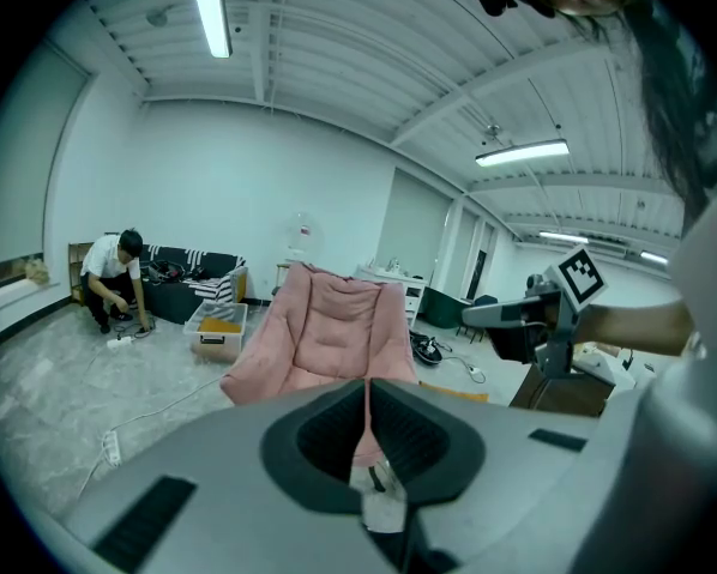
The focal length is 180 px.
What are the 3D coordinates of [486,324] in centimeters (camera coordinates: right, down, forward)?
(15.8, 4.6, 19.2)

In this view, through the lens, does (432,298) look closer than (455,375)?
No

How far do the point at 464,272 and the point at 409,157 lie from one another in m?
2.90

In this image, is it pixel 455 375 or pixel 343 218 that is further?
pixel 343 218

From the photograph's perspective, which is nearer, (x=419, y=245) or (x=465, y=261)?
(x=419, y=245)

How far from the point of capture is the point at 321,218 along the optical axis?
7.847 feet

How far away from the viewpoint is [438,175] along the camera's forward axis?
288.9cm

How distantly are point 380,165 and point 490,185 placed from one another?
2.06 m

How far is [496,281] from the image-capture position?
422.4cm

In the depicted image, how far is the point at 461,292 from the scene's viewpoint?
4054 mm

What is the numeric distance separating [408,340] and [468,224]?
161.59 inches

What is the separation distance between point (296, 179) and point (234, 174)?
80.8 centimetres

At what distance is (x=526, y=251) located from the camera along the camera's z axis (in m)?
3.95

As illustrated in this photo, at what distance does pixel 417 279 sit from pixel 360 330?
2.03 meters

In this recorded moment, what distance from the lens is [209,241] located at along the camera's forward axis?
1.92 m

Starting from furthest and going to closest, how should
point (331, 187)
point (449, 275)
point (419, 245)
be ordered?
point (449, 275) > point (419, 245) > point (331, 187)

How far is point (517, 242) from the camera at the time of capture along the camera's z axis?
410.4 cm

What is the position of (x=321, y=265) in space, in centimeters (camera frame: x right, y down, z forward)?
(-52.5, -31.1, 256.1)

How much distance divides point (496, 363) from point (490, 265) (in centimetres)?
299.9

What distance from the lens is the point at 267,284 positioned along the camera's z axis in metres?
2.35

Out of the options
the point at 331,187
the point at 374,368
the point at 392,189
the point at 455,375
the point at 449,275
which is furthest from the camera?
the point at 449,275

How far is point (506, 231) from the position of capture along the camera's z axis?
4.03 m

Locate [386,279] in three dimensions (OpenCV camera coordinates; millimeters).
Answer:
(390, -101, 2480)
